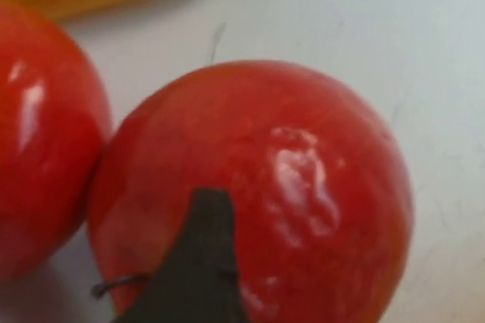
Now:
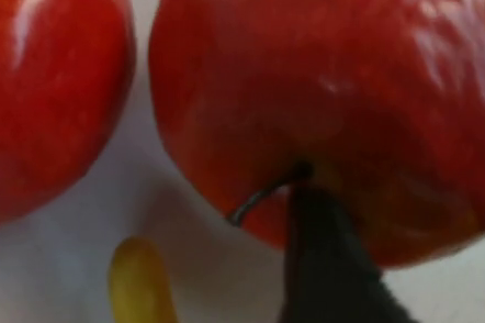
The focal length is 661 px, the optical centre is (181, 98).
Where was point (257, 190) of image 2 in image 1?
moved
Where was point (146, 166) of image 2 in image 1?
hidden
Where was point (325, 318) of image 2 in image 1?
on the gripper
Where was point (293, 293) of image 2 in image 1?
on the gripper
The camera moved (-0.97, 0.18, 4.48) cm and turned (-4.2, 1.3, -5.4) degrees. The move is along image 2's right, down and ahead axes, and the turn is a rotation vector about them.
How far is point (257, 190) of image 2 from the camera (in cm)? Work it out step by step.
Same point in image 1: it moved, so can't triangulate
Estimated depth ≈ 11.2 cm
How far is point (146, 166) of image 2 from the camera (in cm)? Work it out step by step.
Same point in image 1: hidden, so can't triangulate
Estimated depth ≈ 18.0 cm
